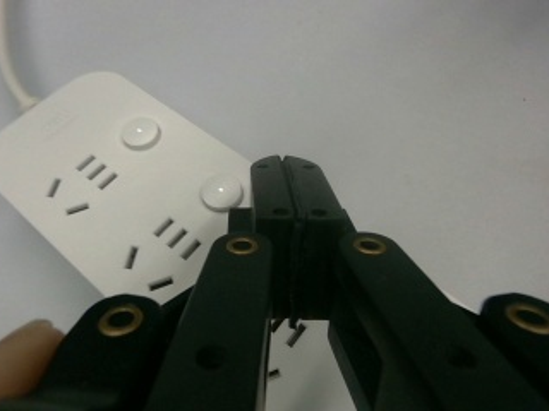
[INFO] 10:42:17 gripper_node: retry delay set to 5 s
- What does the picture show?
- A black robotic gripper is held over a white power strip on a pale surface, with a fingertip at the left edge.
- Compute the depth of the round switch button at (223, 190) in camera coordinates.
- 13.2 cm
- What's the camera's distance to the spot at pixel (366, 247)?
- 8.1 cm
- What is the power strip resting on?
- The power strip is on a plain, pale surface.
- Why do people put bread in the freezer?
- Freezing bread keeps it from going stale or moldy for longer.
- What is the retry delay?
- 5 s
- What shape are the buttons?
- Round
